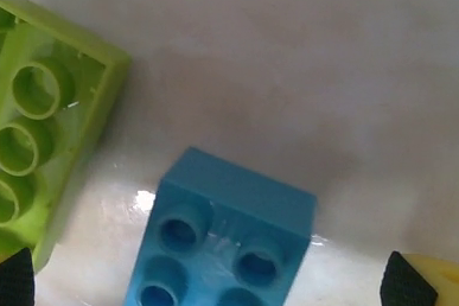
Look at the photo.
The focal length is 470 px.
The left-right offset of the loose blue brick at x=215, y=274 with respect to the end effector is 2 mm right.
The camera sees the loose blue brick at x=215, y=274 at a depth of 95 mm.
